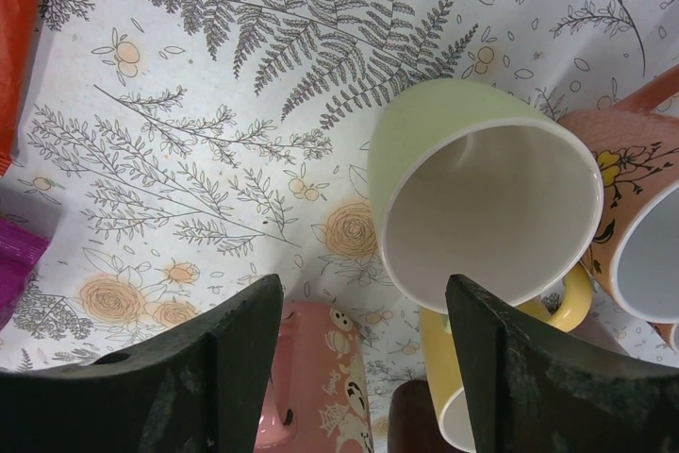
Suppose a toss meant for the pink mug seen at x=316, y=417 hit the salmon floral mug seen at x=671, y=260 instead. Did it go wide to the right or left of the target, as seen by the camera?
Right.
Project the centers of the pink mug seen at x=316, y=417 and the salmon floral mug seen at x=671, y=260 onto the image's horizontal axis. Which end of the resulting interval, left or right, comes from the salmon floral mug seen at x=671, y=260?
Right.
